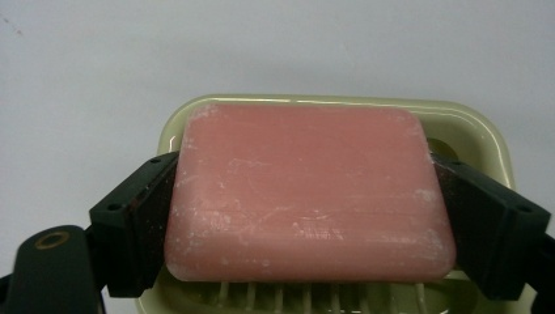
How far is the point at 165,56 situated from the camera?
6.06 inches

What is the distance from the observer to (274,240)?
66 millimetres

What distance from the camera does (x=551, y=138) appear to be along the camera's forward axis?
12.9cm

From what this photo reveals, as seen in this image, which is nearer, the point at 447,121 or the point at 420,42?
the point at 447,121

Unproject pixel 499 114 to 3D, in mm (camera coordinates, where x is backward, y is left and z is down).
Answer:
(-134, -105, -20)

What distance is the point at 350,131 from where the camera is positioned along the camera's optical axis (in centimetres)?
8.2

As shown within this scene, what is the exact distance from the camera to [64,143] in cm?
14.2

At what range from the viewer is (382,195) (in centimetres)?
7.3

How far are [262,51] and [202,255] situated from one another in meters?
0.117

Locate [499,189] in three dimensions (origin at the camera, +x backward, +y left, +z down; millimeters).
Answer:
(-69, -54, 8)

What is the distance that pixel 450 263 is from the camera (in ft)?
0.224

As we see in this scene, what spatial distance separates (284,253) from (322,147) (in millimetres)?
31

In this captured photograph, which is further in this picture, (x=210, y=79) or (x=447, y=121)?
(x=210, y=79)

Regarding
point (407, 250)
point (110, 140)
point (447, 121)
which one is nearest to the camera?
point (407, 250)

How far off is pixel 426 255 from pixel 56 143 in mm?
167

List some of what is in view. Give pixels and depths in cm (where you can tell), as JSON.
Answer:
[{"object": "pale green soap dish", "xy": [484, 135]}, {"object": "pink soap bar", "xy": [308, 192], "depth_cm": 7.2}]

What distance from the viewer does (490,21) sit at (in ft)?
0.489

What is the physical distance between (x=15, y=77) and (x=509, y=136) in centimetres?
25.5
